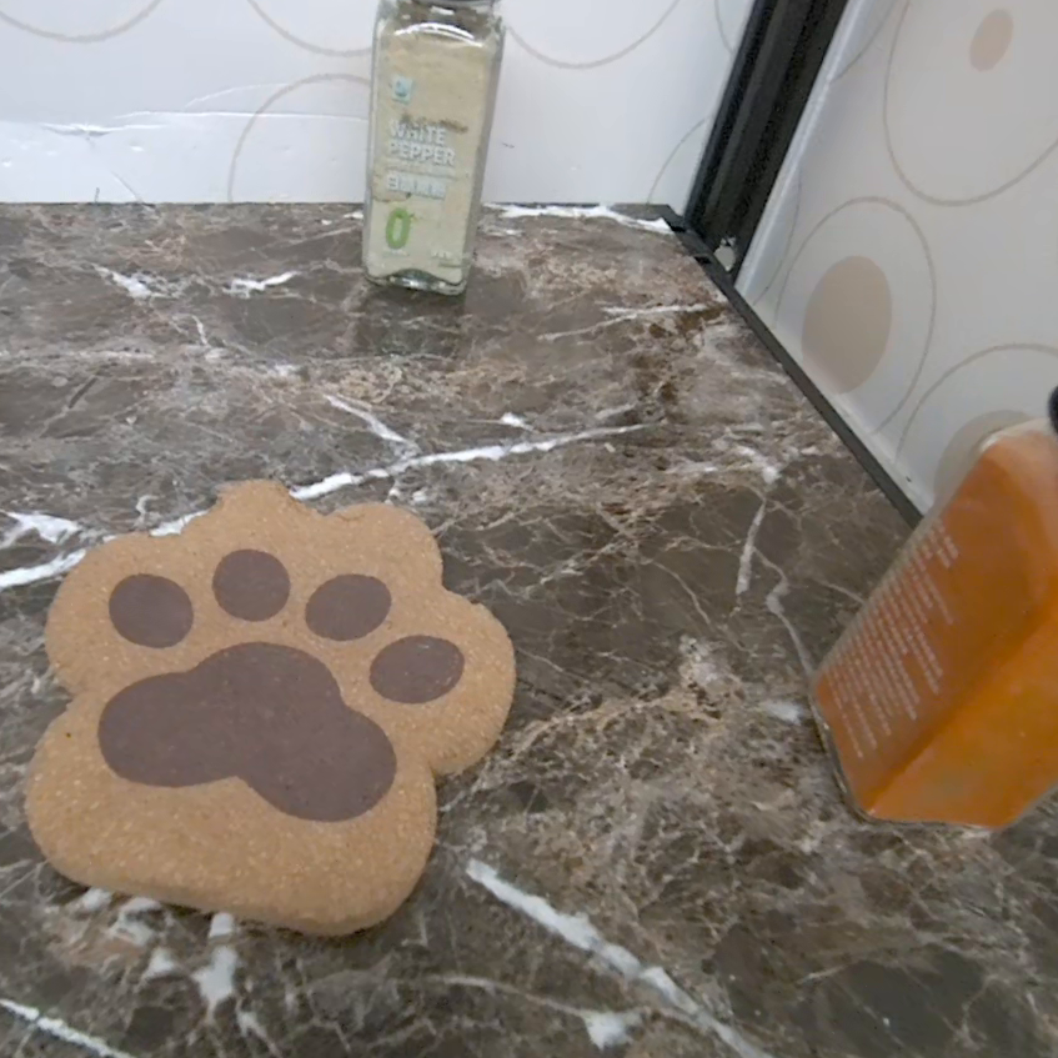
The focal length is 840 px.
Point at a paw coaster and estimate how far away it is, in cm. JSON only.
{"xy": [269, 703], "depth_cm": 20.1}
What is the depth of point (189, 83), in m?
0.37
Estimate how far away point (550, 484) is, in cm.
27.2
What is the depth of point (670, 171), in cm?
43.7
